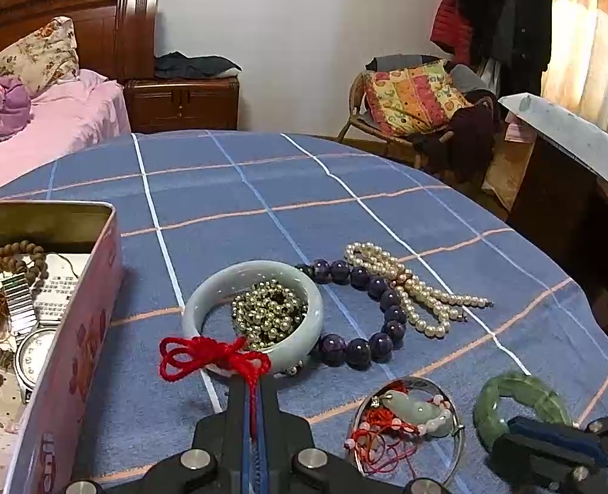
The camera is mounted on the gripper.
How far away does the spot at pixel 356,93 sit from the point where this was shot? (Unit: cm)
150.5 centimeters.
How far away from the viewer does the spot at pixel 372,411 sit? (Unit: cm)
15.5 centimeters.
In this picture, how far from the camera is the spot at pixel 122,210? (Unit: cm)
27.1 centimeters.
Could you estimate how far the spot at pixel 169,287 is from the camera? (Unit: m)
0.211 meters.
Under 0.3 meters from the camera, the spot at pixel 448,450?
Yes.
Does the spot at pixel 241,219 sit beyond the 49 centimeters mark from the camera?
No.
